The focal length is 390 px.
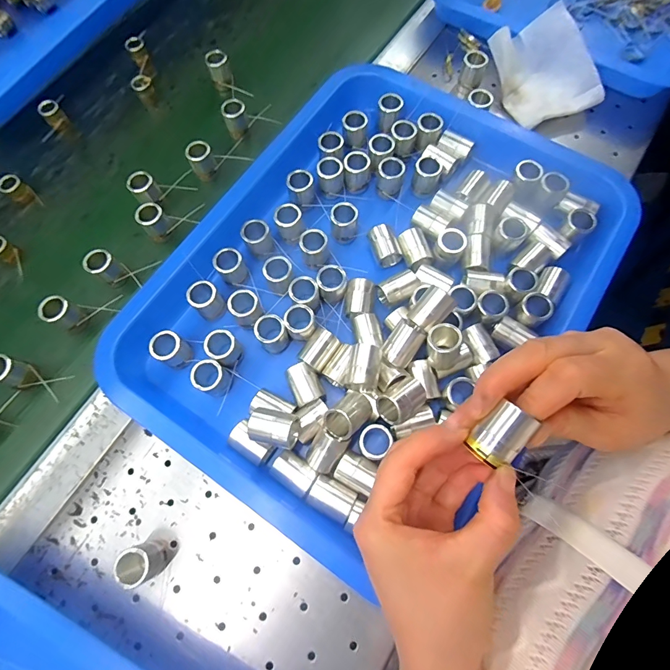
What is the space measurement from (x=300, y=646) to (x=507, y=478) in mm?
187

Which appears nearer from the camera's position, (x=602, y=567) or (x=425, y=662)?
(x=425, y=662)

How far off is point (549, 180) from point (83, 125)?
1.554 feet

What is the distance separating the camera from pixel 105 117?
424mm

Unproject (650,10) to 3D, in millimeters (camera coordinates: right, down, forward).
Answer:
(344, -354, 428)

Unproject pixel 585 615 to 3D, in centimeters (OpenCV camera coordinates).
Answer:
(11.6, 13.0, 18.2)

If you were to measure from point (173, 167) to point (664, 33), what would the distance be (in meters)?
0.543

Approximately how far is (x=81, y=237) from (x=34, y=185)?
0.258 feet

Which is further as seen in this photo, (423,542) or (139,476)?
(139,476)

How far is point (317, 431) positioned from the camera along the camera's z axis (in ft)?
0.911

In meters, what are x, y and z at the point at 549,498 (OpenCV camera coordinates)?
(0.135, 0.102, 0.245)

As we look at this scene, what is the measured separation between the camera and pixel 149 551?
261mm

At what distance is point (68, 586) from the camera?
0.883ft

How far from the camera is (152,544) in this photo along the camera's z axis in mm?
267

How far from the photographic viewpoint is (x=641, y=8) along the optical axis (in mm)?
428

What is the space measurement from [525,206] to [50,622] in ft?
1.491

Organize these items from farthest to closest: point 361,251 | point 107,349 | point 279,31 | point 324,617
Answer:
point 279,31
point 361,251
point 107,349
point 324,617

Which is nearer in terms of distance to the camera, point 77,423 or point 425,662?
point 425,662

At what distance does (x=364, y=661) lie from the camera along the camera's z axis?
254mm

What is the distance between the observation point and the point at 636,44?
0.419 m

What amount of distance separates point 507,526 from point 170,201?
385 mm

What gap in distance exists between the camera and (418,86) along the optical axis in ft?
1.199

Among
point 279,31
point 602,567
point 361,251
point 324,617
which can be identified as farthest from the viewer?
point 279,31
